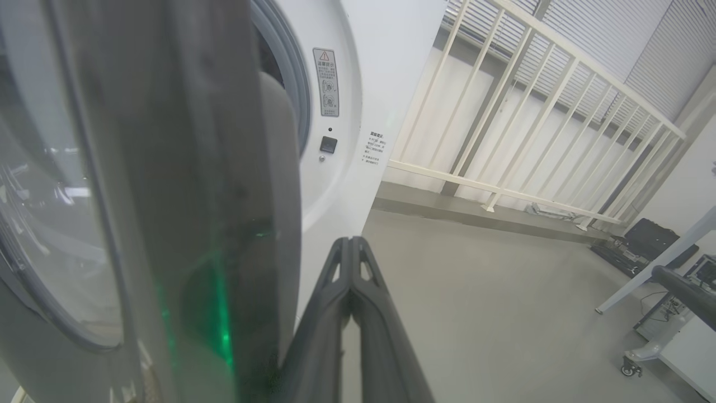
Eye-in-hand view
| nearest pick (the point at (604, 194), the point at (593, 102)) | the point at (593, 102) |
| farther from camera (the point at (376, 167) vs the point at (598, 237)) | the point at (598, 237) |
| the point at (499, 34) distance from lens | 1.23 m |
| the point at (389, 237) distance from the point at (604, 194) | 1.96 m |
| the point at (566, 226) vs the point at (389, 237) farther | the point at (566, 226) |
